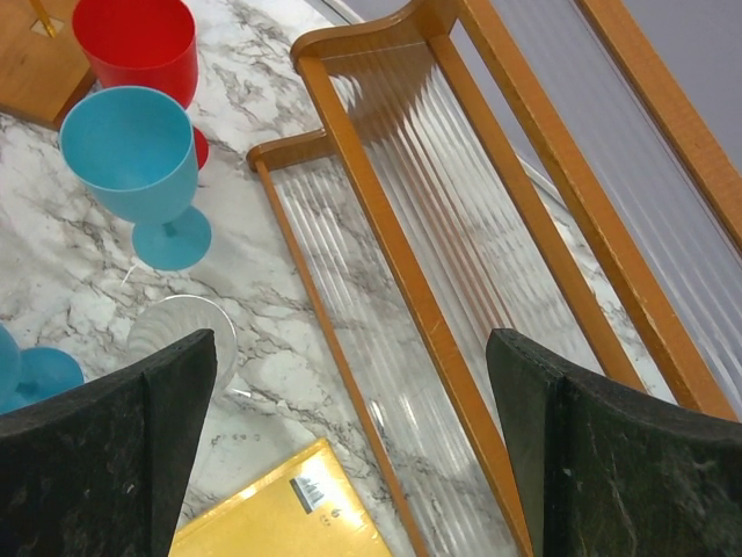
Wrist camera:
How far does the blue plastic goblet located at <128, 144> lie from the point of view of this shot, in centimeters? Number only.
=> 34.4
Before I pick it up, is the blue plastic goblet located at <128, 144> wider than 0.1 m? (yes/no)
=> no
